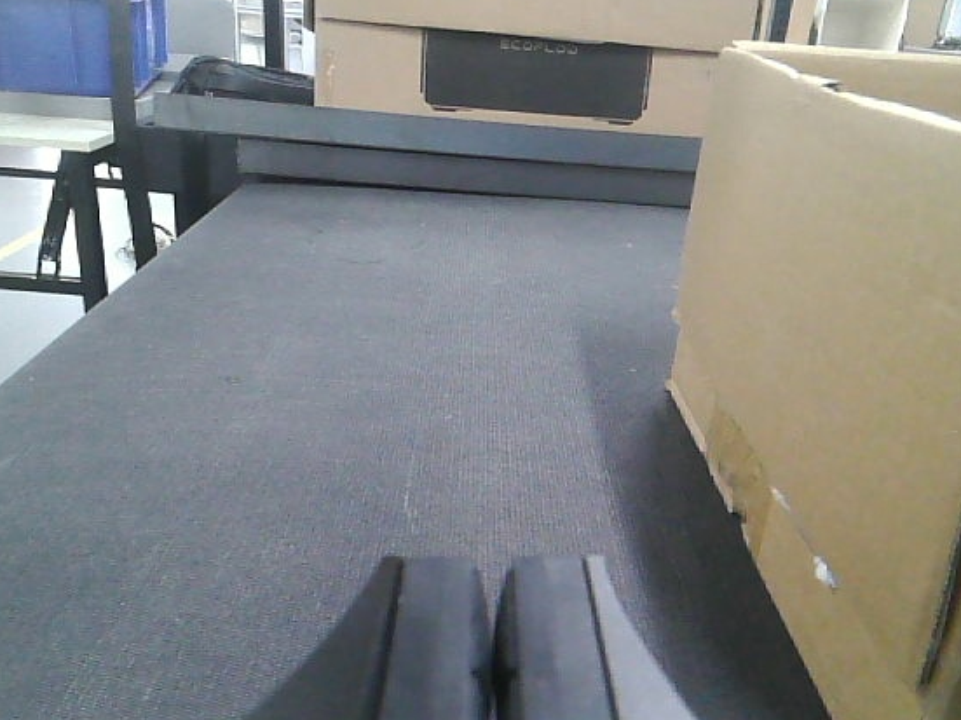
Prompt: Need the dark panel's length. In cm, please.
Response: 25.9 centimetres

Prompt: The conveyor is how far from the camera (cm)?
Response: 48.3 centimetres

